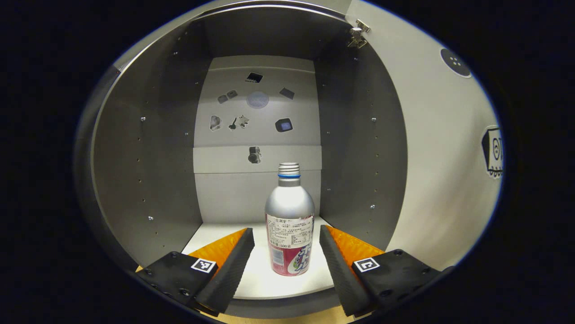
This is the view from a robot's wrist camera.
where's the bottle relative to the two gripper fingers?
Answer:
The bottle is between the two gripper fingers.
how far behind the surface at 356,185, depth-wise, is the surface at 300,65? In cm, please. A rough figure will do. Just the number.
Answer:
14
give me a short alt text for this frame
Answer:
Fisheye view of a two-fingered gripper facing a silver bottle in a dark-sided cabinet.
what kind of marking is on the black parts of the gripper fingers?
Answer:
Each one has a small square black-and-white marker on it.
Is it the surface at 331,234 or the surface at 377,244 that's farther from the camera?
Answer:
surface at 377,244
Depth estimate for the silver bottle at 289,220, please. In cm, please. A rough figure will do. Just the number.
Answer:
15
